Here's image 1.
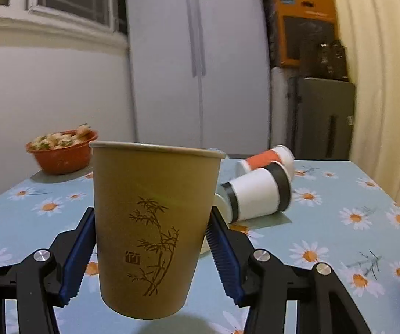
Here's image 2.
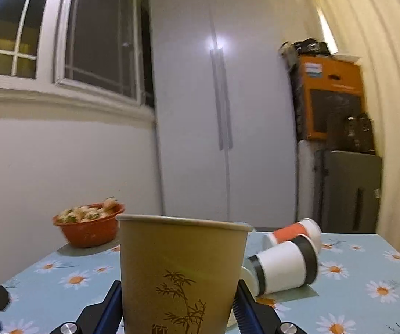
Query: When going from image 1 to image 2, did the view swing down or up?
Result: Up
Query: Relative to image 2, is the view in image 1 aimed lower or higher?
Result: Lower
